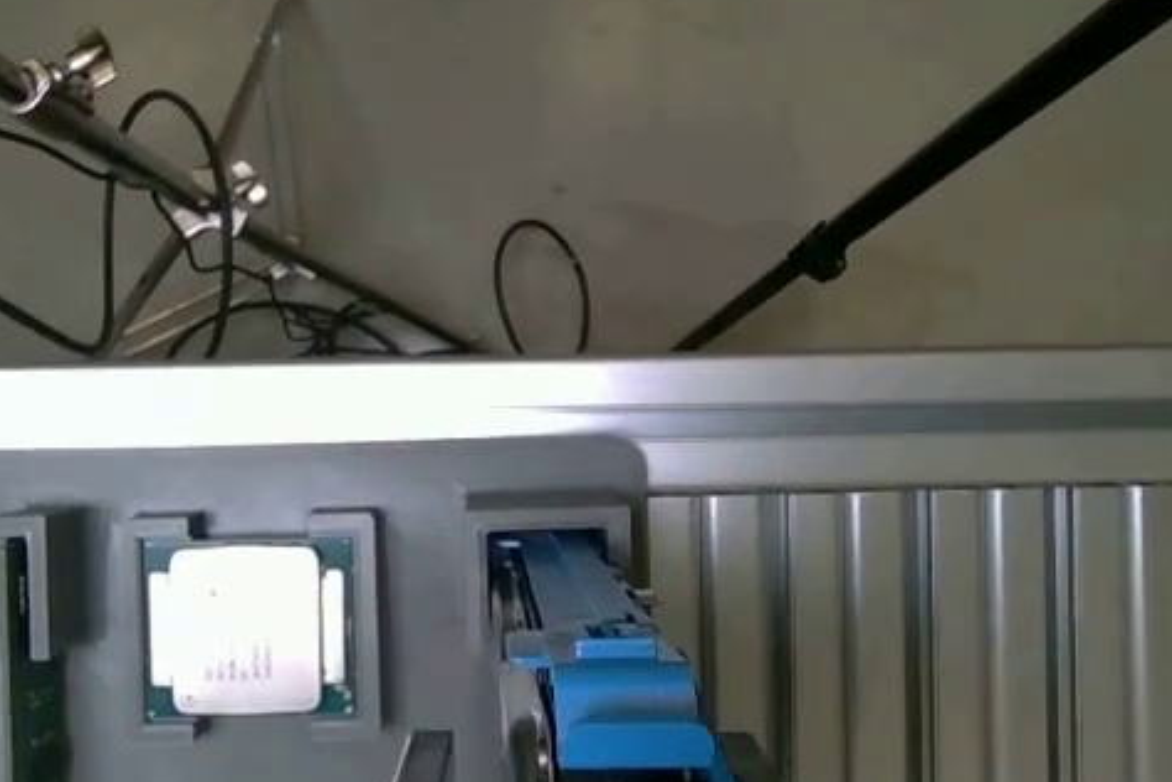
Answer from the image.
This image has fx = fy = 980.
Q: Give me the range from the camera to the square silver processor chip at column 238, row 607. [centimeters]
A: 24.4 centimeters
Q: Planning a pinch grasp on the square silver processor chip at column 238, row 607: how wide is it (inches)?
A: 1.7 inches
